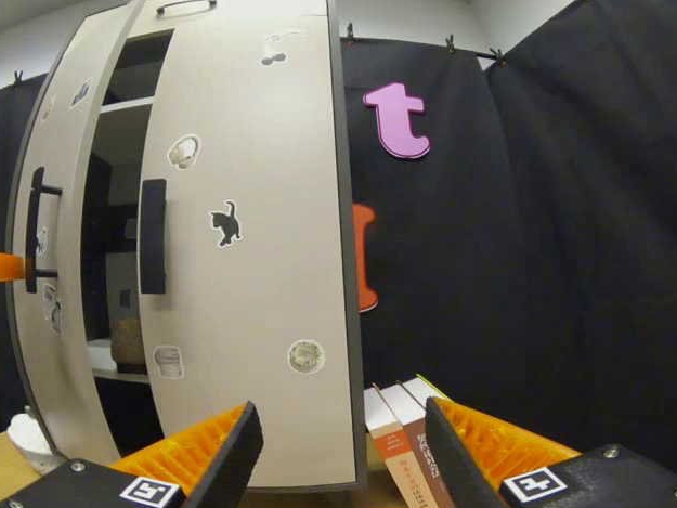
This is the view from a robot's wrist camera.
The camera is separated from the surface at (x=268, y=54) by 431 mm.
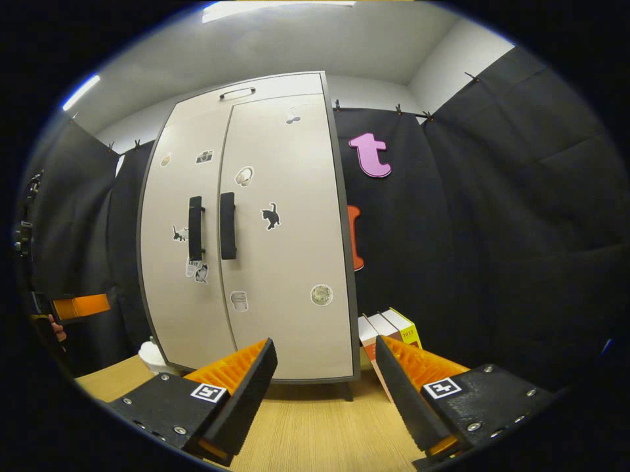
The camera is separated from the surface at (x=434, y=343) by 765 mm.
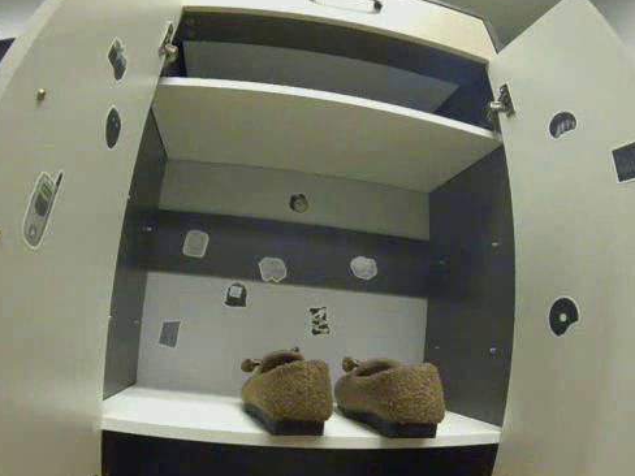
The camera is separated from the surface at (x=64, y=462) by 243 mm.
